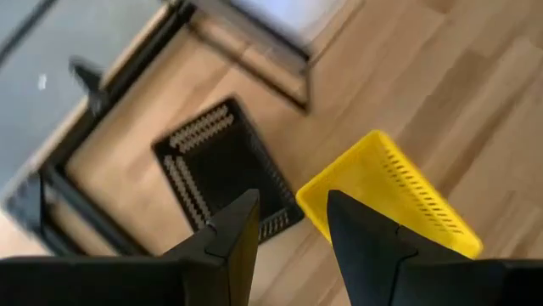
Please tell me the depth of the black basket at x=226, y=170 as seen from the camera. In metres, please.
0.351 m
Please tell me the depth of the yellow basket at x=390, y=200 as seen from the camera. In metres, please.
0.333 m
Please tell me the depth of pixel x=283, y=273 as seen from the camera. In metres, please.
0.337 m
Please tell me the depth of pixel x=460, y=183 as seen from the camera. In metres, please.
0.330 m
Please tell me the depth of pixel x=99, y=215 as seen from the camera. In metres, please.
0.353 m
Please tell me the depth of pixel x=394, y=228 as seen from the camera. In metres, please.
0.073 m
